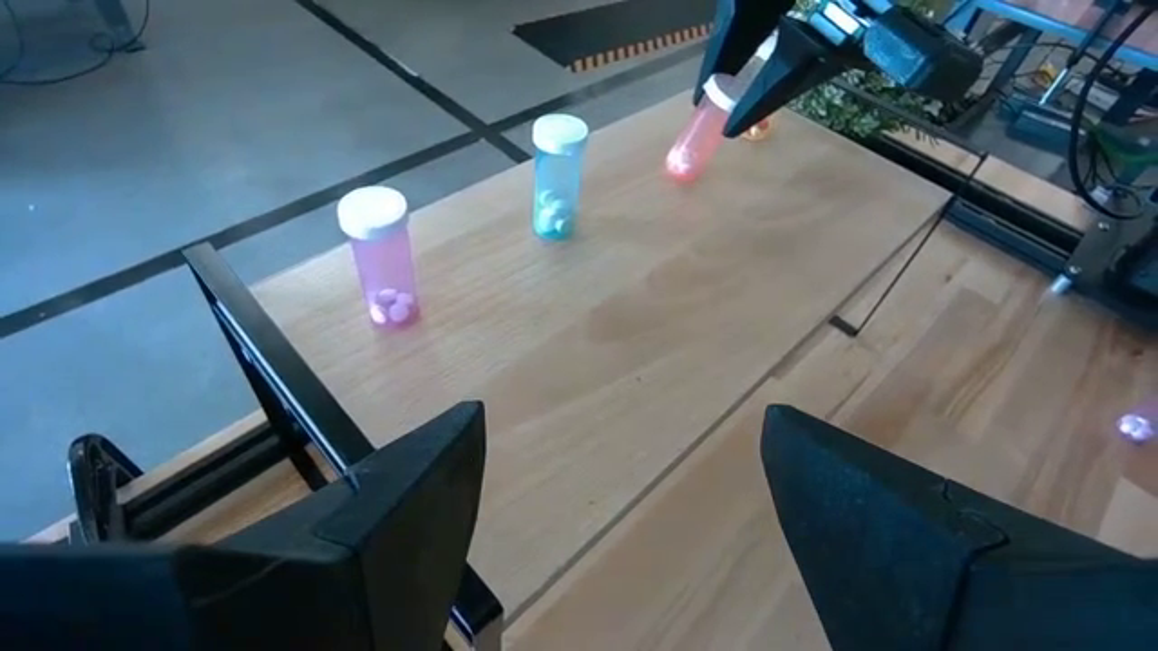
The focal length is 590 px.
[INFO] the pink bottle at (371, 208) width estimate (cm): 2.2
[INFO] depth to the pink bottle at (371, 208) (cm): 22.8
